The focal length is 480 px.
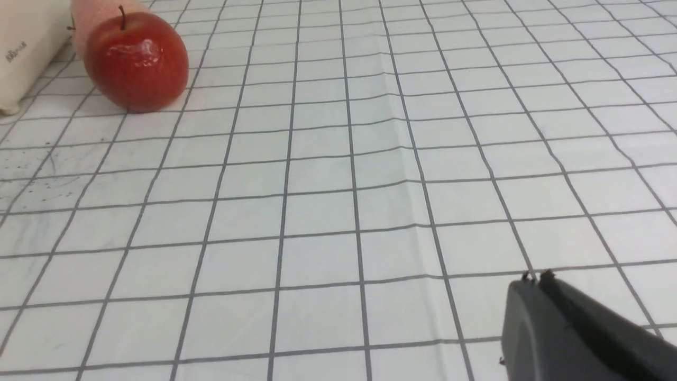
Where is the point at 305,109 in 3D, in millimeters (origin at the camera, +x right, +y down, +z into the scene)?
(-38, -79, 420)

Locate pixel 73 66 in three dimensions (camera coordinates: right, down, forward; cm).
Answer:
(-28.9, -13.9, 50.8)

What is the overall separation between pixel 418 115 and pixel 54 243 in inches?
11.12

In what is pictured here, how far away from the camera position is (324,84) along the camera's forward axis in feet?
1.476

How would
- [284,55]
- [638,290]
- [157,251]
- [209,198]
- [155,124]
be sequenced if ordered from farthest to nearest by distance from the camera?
[284,55] → [155,124] → [209,198] → [157,251] → [638,290]

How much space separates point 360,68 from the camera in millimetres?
469

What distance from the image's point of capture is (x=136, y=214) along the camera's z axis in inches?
13.12

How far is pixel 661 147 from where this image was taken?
34.7 cm

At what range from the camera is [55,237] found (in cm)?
32.2

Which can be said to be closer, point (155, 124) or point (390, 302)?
point (390, 302)

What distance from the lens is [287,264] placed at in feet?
0.953

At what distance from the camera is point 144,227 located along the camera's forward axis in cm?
32.3

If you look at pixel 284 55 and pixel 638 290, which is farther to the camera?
pixel 284 55

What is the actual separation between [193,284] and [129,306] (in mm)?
36

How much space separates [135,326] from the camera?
266 mm

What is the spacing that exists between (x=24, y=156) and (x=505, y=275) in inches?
15.13

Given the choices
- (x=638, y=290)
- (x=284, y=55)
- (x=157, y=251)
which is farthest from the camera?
(x=284, y=55)

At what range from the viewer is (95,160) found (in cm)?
38.5

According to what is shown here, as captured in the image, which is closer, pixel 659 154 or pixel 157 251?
pixel 157 251

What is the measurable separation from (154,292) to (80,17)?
280 millimetres

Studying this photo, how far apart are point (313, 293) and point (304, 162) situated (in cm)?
12.3

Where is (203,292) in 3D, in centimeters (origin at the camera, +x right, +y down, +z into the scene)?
(-8.4, 5.4, 27.9)

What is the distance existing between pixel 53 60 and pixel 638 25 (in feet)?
2.029
